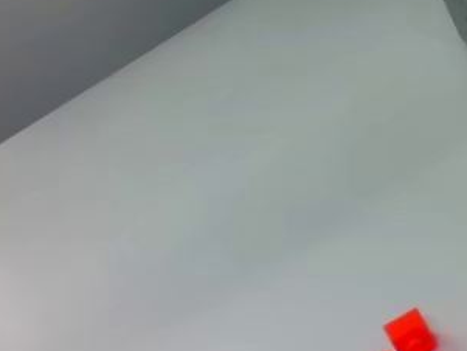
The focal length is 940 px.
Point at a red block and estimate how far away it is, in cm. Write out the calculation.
Pixel: (408, 333)
Endpoints: (394, 347), (428, 328)
Span in pixels = √((428 − 394)² + (347 − 328)²) = 39 px
True span ≈ 1.5 cm
Distance = focal length × true span / span in pixels = 940 × 1.5 / 39 = 36.2 cm
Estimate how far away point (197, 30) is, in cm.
74.6
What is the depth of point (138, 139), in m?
0.639
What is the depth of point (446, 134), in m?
0.480
